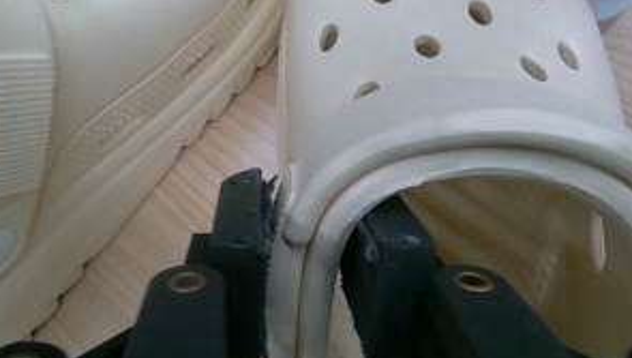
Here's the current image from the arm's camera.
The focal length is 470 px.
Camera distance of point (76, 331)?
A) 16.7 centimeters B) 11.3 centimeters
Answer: A
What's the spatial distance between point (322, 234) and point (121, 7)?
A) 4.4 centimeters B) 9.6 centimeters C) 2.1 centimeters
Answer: B
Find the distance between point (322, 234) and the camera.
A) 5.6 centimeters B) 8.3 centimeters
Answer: B
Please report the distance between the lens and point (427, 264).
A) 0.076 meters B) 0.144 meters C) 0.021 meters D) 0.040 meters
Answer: A
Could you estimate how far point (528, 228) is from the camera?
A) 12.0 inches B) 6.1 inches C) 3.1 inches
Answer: B
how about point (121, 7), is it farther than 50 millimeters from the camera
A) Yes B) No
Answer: A
